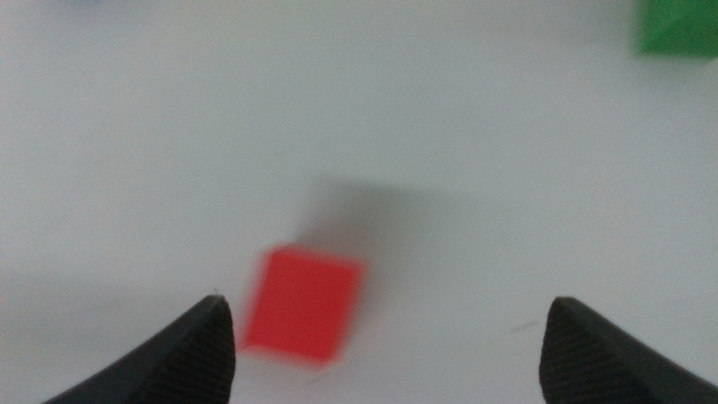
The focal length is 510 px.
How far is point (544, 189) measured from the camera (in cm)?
30.9

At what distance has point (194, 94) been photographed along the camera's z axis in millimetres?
318

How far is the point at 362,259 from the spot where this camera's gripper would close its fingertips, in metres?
0.188

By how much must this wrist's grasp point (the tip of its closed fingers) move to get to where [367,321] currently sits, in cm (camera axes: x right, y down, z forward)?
(-0.2, 4.0, 18.4)

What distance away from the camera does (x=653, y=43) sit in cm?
31.1

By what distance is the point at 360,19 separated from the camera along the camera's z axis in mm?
321

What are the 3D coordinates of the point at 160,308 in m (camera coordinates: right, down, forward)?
(-0.119, 0.064, 0.305)

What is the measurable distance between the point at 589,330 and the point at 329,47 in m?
0.261

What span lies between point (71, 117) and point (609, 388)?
1.082ft

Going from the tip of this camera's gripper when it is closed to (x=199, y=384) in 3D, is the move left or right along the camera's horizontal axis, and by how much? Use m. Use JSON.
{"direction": "left", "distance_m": 0.037}

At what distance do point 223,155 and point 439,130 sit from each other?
0.439ft

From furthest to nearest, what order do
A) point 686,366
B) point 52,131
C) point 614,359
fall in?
point 52,131
point 686,366
point 614,359

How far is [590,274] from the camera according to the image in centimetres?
30.3

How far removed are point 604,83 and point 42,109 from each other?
1.147 ft

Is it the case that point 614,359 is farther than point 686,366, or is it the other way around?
point 686,366

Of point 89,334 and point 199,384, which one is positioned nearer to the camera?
point 199,384

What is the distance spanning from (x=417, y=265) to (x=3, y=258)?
25.1cm

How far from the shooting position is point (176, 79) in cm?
31.9

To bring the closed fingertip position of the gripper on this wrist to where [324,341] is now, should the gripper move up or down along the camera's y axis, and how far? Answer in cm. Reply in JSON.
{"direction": "down", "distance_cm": 3.2}

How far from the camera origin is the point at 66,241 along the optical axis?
0.310 meters

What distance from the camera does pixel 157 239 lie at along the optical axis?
1.014 ft

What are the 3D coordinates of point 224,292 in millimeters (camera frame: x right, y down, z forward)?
(-81, 55, 305)

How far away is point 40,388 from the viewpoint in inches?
11.86

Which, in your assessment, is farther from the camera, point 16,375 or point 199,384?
point 16,375

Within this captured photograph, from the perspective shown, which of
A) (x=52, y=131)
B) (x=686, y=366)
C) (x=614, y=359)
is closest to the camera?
(x=614, y=359)

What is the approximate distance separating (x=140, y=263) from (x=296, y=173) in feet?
0.355

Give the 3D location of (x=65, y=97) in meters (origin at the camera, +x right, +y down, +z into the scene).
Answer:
(-0.184, -0.065, 0.319)
